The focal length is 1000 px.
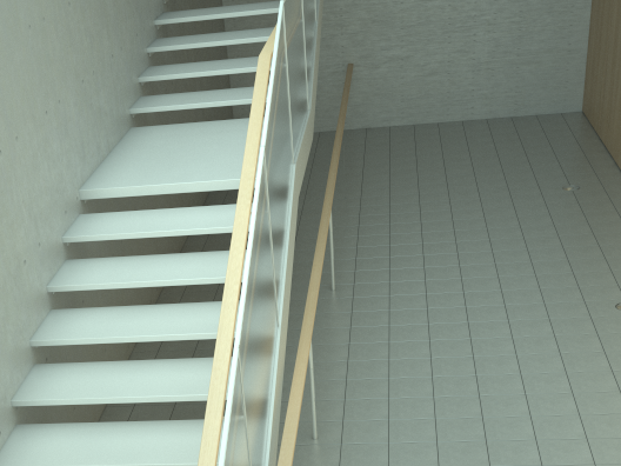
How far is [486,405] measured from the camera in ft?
23.6

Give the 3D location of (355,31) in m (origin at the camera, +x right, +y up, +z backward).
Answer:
(0.56, 2.53, -14.53)

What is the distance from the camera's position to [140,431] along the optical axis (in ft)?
18.2

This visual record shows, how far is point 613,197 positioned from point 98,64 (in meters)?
5.78

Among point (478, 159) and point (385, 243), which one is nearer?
point (385, 243)

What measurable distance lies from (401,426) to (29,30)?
11.6 ft

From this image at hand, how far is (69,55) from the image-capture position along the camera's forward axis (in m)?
7.46

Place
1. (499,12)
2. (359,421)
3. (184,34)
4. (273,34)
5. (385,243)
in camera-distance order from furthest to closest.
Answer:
(499,12) > (184,34) > (385,243) > (273,34) > (359,421)

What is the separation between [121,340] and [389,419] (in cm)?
212

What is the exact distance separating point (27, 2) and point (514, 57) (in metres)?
9.03

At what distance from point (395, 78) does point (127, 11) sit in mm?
6081

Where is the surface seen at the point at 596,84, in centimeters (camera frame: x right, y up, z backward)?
(350, 170, -1370)

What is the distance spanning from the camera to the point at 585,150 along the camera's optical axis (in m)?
13.0

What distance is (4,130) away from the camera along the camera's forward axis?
604 cm

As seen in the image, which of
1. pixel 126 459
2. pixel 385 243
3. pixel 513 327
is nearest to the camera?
pixel 126 459

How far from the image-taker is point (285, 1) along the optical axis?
7.11 m

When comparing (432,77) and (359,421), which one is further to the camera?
(432,77)

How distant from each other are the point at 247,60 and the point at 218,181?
2.64 m

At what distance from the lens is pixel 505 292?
9101 millimetres

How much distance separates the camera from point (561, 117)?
47.6 feet

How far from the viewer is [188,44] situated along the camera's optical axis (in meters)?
9.82

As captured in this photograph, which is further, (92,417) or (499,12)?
(499,12)

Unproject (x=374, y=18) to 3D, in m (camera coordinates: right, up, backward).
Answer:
(0.80, 2.67, -14.47)
